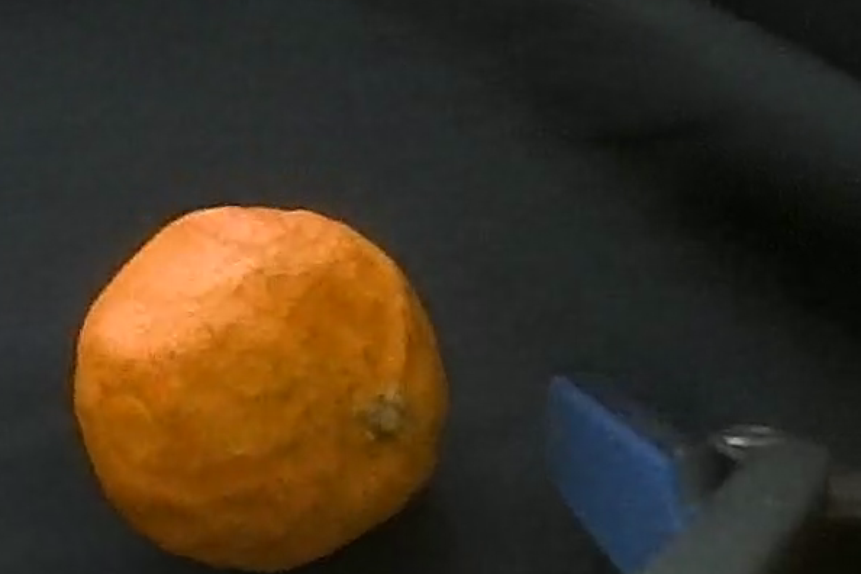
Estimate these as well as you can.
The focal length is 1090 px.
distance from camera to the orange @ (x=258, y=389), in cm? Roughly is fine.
13

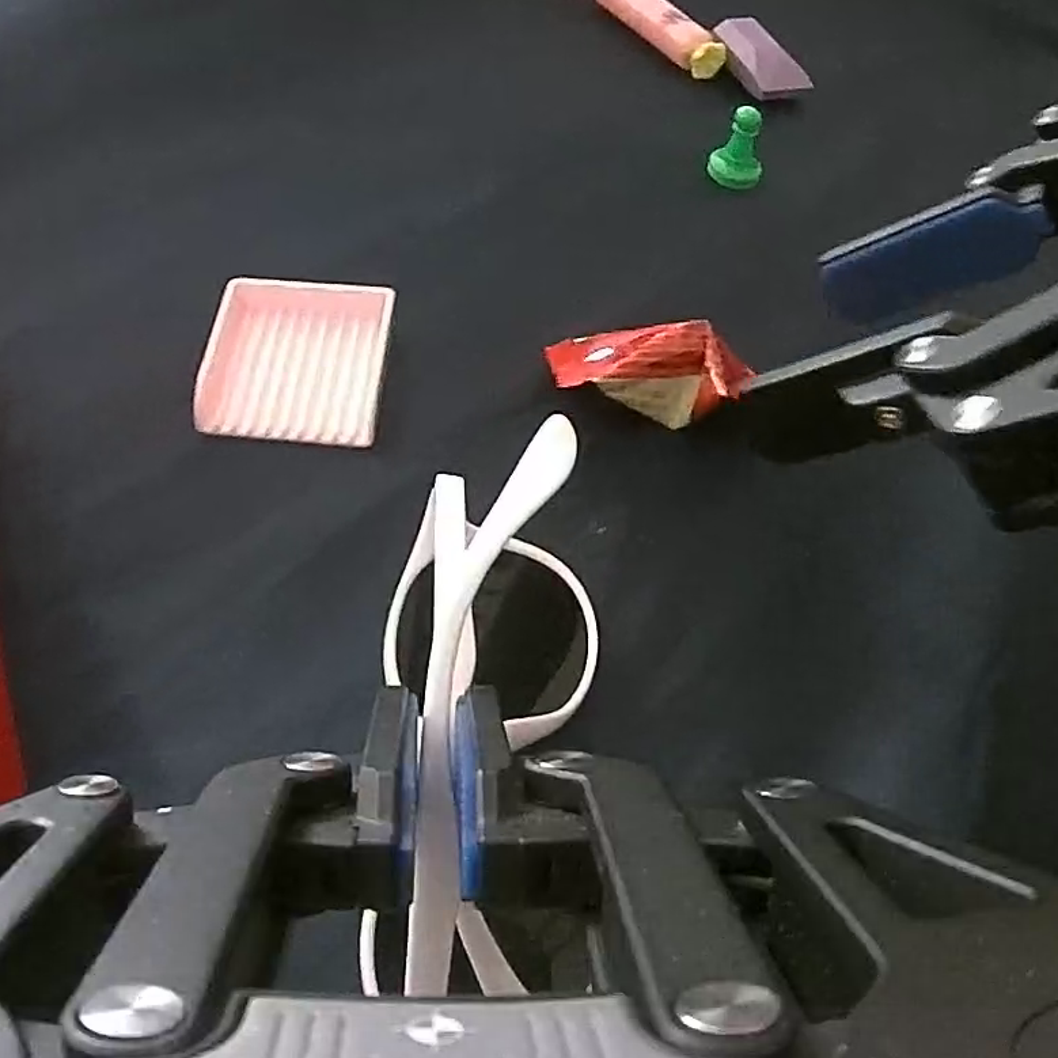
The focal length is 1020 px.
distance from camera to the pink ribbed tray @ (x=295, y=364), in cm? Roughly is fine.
25

